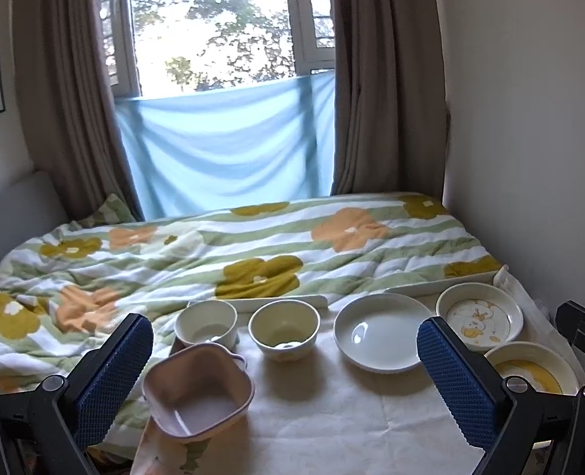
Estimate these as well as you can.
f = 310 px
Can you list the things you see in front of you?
I see several bowls and dishes, a patterned bed cover, curtains, a window and black gripper parts.

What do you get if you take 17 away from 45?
28

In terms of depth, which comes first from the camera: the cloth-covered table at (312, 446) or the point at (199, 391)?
cloth-covered table

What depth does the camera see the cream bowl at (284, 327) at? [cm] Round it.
56

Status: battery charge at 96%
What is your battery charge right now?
96%

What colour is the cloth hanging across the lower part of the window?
Light blue

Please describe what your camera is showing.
Several bowls and dishes sit on a pale surface beside a bed with a patterned cover, with a curtained window behind and black gripper parts at the sides.

